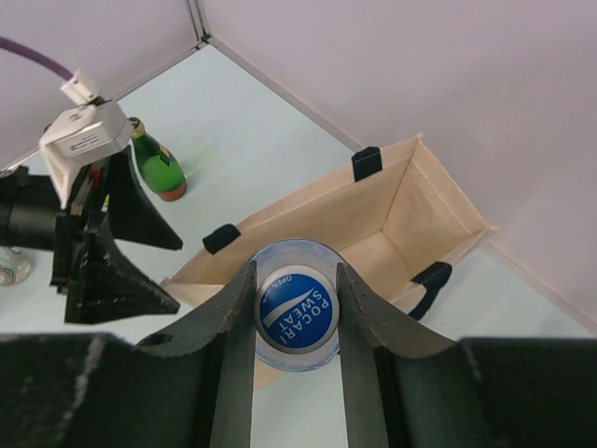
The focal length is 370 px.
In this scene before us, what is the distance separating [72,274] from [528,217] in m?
0.578

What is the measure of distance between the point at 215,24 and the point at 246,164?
0.396 meters

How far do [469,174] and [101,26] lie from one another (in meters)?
0.773

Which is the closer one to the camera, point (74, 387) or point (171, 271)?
point (74, 387)

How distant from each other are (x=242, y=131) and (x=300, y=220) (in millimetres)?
369

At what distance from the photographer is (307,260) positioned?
0.439 ft

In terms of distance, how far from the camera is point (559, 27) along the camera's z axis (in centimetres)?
35.8

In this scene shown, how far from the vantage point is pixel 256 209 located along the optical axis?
26.83 inches

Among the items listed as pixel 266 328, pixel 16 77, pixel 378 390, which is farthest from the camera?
pixel 16 77

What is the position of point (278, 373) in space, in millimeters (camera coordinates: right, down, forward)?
(-37, 224, 552)

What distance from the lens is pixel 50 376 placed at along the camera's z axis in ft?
0.105

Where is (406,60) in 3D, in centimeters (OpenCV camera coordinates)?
(14.8, -23.8, 52.0)

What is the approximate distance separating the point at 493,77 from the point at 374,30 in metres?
0.186

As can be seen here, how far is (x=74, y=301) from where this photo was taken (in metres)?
0.276

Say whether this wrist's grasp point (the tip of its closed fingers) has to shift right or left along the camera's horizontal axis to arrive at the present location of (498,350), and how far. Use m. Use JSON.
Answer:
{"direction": "right", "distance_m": 0.020}

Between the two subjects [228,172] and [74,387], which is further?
[228,172]

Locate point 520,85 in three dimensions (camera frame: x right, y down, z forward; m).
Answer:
(0.255, -0.165, 0.422)

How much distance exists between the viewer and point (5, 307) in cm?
60.5

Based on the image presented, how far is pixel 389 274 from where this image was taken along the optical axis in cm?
60.9

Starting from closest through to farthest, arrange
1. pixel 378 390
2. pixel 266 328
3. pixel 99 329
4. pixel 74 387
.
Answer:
pixel 74 387, pixel 378 390, pixel 266 328, pixel 99 329

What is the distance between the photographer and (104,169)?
1.008 ft

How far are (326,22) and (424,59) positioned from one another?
18.9 centimetres

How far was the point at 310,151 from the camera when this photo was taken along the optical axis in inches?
28.99

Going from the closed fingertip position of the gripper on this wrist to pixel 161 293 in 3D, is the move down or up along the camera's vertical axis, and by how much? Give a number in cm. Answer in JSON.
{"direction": "down", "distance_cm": 4.2}

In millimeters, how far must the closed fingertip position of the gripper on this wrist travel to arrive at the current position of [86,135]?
187

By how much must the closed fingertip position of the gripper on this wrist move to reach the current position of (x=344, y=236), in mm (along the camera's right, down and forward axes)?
(68, 0, 437)

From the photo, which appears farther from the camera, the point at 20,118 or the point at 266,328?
the point at 20,118
